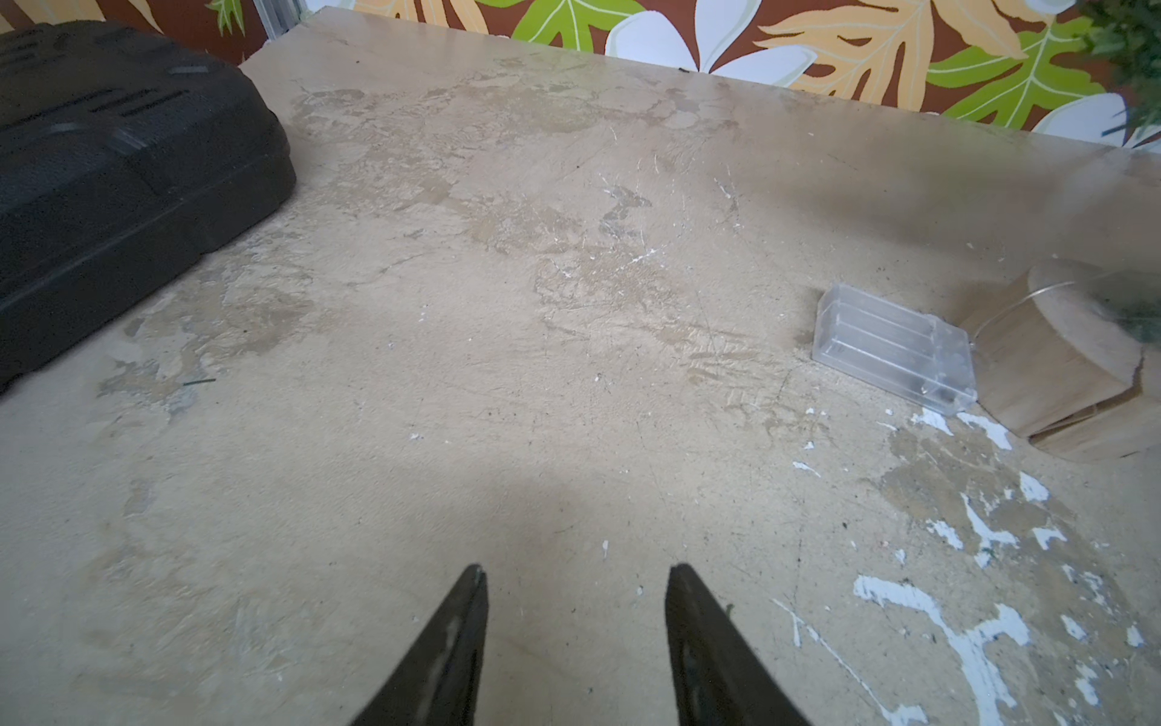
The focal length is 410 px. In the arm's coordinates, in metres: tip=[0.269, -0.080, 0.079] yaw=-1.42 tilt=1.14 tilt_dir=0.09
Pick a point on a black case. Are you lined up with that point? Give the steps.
Black case: pixel (147, 152)
Going straight down, the gripper lands at: (555, 629)
Gap right in the image ≈ -0.195 m
Gap up in the image ≈ 0.166 m
Image right, in the arm's axes = (cos(yaw), sin(yaw)) = (cos(-1.42), sin(-1.42)) = (0.150, -0.989)
Image up, in the arm's axes = (-sin(yaw), cos(yaw)) = (0.989, 0.150)
Move = gap right × image right + gap up × image up = -0.195 × (0.150, -0.989) + 0.166 × (0.989, 0.150) = (0.135, 0.218) m
Goal = tip + move = (0.269, -0.080) + (0.135, 0.218) = (0.404, 0.138) m
Length of the move = √(0.135² + 0.218²) = 0.256 m
Lined up (within 0.02 m)? 0.256 ≥ 0.02, so no
